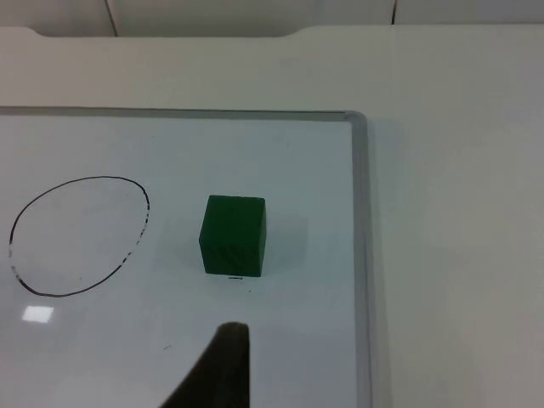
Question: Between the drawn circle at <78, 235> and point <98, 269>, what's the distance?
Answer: 4.9 cm

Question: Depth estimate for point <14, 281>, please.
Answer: 45.7 cm

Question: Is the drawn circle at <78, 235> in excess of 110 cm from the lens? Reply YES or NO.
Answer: NO

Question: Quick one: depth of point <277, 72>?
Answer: 64.6 cm

